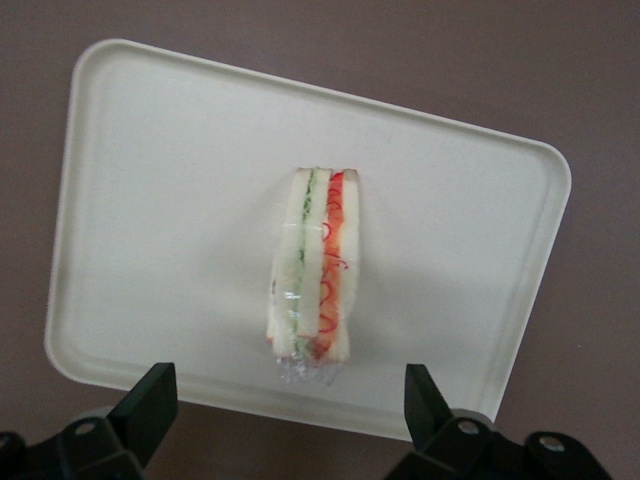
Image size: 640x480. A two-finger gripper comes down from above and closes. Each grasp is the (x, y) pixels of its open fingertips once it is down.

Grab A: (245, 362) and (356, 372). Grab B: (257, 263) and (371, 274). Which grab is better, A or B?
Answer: B

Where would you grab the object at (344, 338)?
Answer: [[258, 256], [372, 268]]

